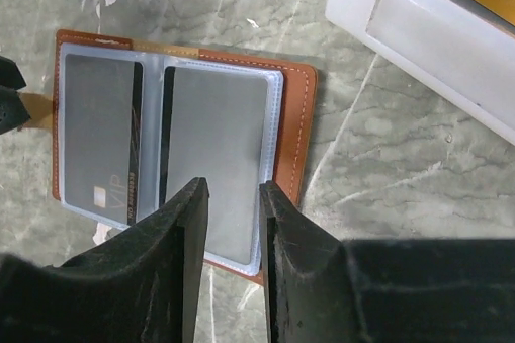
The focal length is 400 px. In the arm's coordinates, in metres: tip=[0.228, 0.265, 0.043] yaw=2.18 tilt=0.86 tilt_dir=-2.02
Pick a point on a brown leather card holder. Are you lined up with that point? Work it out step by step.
Brown leather card holder: pixel (150, 133)
Spot straight below the gripper: (270, 170)
Gap right in the image ≈ -0.064 m
Gap up in the image ≈ 0.012 m
Image right, in the arm's axes = (cos(yaw), sin(yaw)) = (cos(2.18), sin(2.18)) = (-0.572, 0.820)
Image up, in the arm's axes = (-sin(yaw), cos(yaw)) = (-0.820, -0.572)
Move = gap right * image right + gap up * image up = -0.064 * (-0.572, 0.820) + 0.012 * (-0.820, -0.572) = (0.027, -0.059) m
Goal = tip + move = (0.228, 0.265) + (0.027, -0.059) = (0.255, 0.206) m
Length of the move = sqrt(0.027^2 + (-0.059)^2) = 0.065 m
Lined up (within 0.02 m)? 0.065 >= 0.02, so no
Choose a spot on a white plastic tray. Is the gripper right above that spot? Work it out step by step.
White plastic tray: pixel (403, 11)
Spot straight below the gripper: (270, 170)
Gap right in the image ≈ 0.055 m
Gap up in the image ≈ 0.058 m
Image right, in the arm's axes = (cos(yaw), sin(yaw)) = (cos(2.18), sin(2.18)) = (-0.572, 0.820)
Image up, in the arm's axes = (-sin(yaw), cos(yaw)) = (-0.820, -0.572)
Move = gap right * image right + gap up * image up = 0.055 * (-0.572, 0.820) + 0.058 * (-0.820, -0.572) = (-0.079, 0.012) m
Goal = tip + move = (0.228, 0.265) + (-0.079, 0.012) = (0.149, 0.277) m
Length of the move = sqrt((-0.079)^2 + 0.012^2) = 0.080 m
Lined up (within 0.02 m)? 0.080 >= 0.02, so no
